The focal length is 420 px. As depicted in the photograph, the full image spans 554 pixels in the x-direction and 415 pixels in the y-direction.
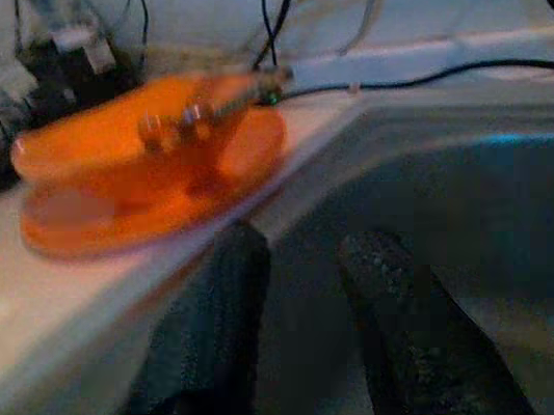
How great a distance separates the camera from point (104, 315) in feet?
0.725

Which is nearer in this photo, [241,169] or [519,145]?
[519,145]

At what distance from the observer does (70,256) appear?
288 millimetres

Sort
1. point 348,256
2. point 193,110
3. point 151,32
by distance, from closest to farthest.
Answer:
point 348,256, point 193,110, point 151,32

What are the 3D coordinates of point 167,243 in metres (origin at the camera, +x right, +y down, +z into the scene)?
(-0.071, 0.023, 0.269)

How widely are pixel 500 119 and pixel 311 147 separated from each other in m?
0.139

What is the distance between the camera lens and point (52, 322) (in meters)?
0.228

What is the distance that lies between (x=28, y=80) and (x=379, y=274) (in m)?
0.653

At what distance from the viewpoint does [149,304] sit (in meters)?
0.219

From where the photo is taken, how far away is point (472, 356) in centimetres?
5.9

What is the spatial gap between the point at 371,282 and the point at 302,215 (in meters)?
0.189

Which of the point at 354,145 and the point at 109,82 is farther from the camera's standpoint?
the point at 109,82

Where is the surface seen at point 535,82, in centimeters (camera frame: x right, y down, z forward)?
(19.9, -9.6, 31.7)

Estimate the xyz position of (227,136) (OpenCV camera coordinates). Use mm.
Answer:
(-35, -49, 289)

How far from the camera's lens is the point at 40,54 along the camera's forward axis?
0.587m

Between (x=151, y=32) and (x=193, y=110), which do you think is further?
(x=151, y=32)

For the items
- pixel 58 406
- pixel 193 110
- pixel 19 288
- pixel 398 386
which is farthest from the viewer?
pixel 19 288

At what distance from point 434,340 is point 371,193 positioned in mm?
235

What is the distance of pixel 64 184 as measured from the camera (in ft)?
0.875

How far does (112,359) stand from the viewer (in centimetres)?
19.1

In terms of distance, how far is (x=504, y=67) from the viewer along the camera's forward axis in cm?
33.4

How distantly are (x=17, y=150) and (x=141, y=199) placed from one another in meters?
0.110

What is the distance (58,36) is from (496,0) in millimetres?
546
